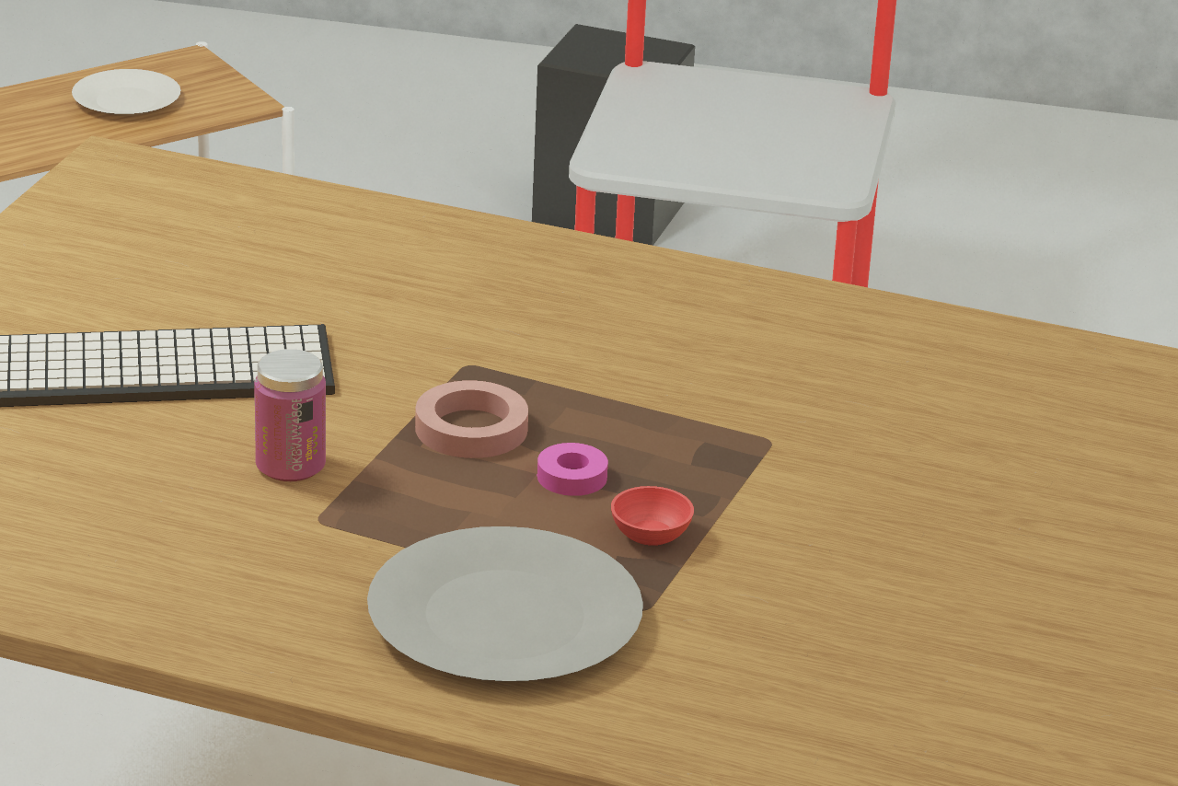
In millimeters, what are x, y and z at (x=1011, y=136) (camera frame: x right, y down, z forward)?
(781, -473, 5644)

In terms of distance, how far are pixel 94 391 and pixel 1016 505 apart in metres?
0.939

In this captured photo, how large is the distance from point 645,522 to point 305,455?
340 mm

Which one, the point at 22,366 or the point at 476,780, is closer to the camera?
the point at 22,366

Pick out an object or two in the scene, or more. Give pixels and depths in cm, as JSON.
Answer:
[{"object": "jar", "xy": [290, 415], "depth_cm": 296.7}, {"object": "bowl", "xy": [652, 514], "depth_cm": 297.3}]

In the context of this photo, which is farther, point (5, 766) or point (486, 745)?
point (5, 766)

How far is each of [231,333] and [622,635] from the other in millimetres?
673

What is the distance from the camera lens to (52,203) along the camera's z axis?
3510mm

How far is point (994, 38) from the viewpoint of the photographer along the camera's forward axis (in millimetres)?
5728

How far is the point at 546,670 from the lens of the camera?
272.6 centimetres

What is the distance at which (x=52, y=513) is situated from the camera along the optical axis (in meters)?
2.944

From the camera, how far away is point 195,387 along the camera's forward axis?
3134 millimetres

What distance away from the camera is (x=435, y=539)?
2.899 m

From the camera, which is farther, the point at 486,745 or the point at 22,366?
the point at 22,366

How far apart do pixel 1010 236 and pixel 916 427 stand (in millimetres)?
2189

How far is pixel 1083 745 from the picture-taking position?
269.0 centimetres

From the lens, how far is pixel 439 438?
120.60 inches

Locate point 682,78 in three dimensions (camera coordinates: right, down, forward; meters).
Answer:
(0.143, -0.481, 4.684)
